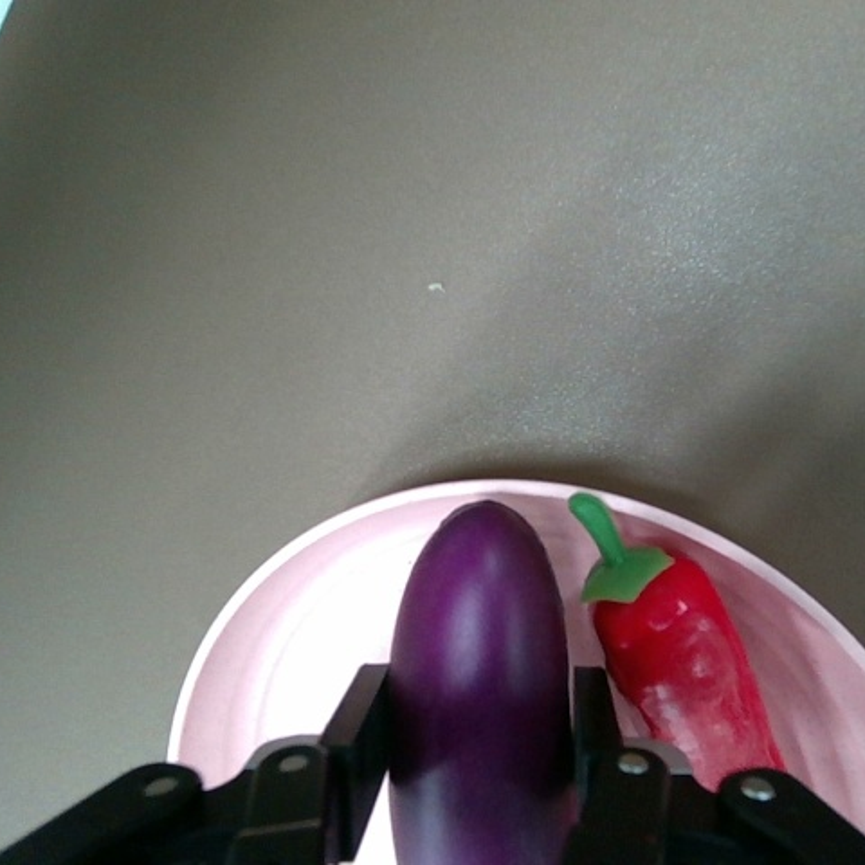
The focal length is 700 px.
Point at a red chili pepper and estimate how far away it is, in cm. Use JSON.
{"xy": [692, 665], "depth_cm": 14.4}
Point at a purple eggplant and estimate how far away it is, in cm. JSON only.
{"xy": [476, 631], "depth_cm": 13.4}
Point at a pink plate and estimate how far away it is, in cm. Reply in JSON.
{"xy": [283, 631], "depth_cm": 18.9}
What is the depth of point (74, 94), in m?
0.197
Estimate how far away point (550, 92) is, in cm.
16.7
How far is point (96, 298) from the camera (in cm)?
20.4
